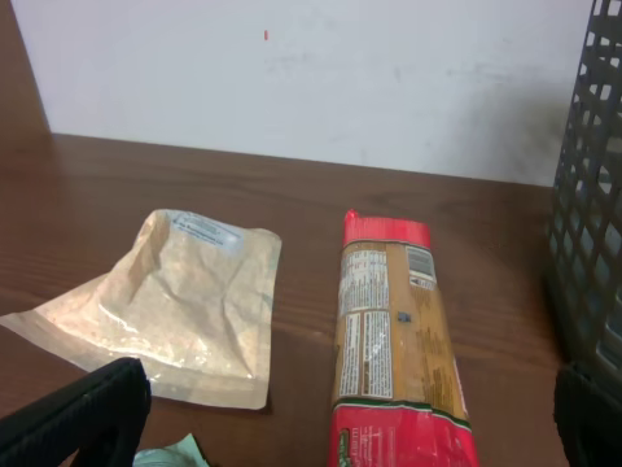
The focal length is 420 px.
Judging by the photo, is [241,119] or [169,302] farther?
[241,119]

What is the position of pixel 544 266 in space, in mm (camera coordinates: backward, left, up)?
(-411, -241, -34)

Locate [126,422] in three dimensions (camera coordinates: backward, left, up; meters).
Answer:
(-0.093, 0.039, -0.040)

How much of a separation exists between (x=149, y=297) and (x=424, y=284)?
21.0 cm

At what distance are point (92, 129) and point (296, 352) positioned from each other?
0.563 metres

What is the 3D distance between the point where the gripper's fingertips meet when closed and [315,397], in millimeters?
206

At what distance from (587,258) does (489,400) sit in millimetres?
120

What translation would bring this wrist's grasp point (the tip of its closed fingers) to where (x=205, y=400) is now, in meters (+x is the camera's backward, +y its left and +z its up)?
(-0.177, 0.074, -0.071)

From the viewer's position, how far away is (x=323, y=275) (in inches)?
15.72

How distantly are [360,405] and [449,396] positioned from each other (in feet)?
0.196

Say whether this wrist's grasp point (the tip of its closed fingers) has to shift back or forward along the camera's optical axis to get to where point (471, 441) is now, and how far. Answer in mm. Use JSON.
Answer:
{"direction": "forward", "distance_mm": 141}

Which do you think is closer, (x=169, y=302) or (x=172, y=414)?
(x=172, y=414)

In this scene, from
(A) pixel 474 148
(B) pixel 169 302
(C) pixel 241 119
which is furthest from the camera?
(C) pixel 241 119

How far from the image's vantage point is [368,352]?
0.897ft

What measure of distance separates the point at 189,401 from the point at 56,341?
0.089 metres

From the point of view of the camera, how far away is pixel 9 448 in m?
0.065

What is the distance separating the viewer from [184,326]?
11.86 inches

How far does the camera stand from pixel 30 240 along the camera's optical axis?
17.61 inches

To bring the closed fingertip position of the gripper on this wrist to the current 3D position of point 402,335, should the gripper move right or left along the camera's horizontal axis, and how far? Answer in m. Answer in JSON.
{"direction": "right", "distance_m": 0.056}

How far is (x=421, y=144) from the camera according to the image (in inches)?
23.03

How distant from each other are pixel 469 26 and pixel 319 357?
1.424 feet

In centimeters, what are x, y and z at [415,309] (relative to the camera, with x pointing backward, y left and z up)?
(-31.6, -8.0, -5.8)

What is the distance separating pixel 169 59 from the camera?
0.609 metres

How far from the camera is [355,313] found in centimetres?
31.0

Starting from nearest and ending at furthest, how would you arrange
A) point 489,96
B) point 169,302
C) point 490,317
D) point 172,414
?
point 172,414
point 169,302
point 490,317
point 489,96

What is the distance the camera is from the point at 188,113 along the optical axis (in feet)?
2.115

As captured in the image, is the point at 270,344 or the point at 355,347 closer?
the point at 355,347
